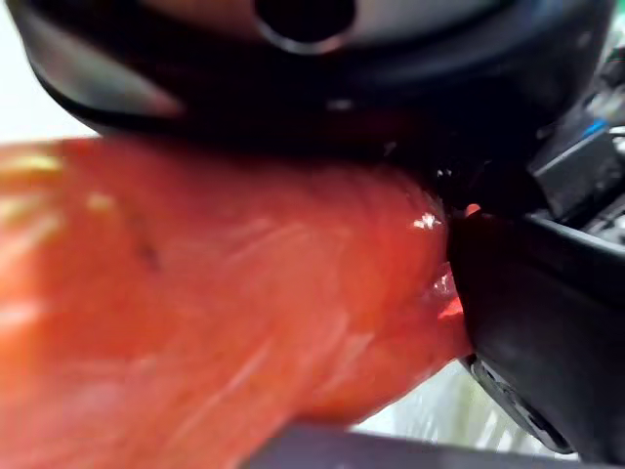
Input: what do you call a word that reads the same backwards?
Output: A palindrome
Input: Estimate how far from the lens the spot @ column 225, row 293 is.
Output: 1.9 inches
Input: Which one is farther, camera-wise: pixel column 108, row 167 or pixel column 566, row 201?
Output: pixel column 566, row 201
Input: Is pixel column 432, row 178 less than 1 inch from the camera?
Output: nope
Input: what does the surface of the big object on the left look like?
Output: It's smooth and slightly shiny, with pale streaks and yellowish patches near the left edge.
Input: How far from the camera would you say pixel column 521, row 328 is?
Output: 2.4 inches
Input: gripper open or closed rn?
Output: Partly open, not fully shut
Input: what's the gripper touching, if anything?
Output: A shiny red-orange object
